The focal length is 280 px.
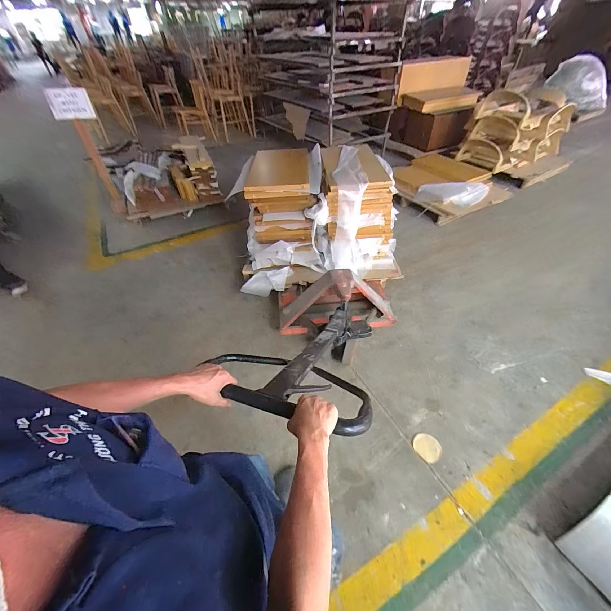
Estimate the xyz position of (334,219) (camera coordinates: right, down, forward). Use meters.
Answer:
(0.185, -0.553, 1.802)

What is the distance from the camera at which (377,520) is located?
112.0cm

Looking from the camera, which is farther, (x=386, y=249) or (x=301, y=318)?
(x=386, y=249)

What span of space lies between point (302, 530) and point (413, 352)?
4.902ft

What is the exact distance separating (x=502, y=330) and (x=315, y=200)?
1.418 meters

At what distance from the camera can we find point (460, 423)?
53.93 inches

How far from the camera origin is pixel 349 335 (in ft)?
4.481

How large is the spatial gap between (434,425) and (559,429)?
58.8cm

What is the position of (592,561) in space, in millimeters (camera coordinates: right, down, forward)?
(967, 859, 965)

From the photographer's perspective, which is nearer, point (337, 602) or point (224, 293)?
point (337, 602)

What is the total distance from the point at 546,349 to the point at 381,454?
1207mm

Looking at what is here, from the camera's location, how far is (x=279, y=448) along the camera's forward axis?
52.08 inches

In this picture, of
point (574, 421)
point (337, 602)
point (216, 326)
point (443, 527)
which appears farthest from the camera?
point (216, 326)

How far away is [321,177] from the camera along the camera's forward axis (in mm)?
1868

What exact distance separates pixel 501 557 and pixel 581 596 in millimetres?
223

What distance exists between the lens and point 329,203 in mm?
1724

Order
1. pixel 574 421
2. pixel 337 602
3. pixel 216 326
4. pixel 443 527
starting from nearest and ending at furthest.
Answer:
pixel 337 602
pixel 443 527
pixel 574 421
pixel 216 326

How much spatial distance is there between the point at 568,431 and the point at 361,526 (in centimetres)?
108.4

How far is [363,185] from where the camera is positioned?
167.9cm

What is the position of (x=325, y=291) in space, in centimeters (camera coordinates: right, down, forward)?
(10.0, -7.6, 142.0)

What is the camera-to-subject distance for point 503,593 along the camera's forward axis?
0.945 m

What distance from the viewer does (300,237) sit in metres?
1.897
